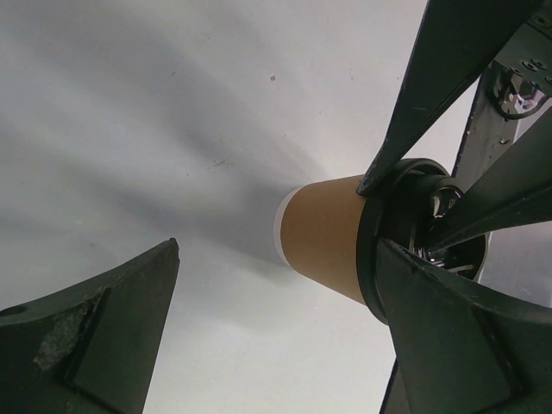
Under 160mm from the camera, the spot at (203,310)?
No.
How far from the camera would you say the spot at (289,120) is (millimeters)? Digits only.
236
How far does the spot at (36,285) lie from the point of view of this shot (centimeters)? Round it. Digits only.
15
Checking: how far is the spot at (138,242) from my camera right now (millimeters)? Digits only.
177
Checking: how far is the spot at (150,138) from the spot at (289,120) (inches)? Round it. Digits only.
4
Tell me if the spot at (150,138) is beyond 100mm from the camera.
Yes.
